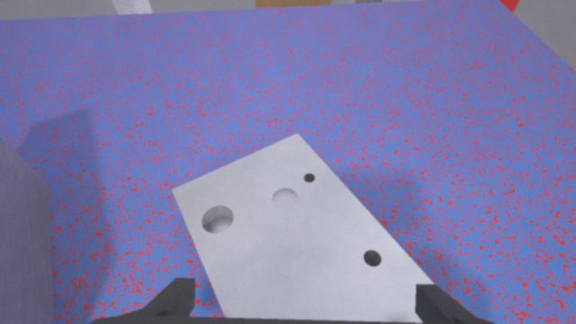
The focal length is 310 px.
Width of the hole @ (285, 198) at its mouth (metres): 0.017 m
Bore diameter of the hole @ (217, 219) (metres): 0.021 m
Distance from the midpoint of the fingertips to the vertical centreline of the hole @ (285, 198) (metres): 0.074 m
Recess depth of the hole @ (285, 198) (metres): 0.003 m
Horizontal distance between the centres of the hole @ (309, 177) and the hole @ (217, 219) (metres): 0.070 m
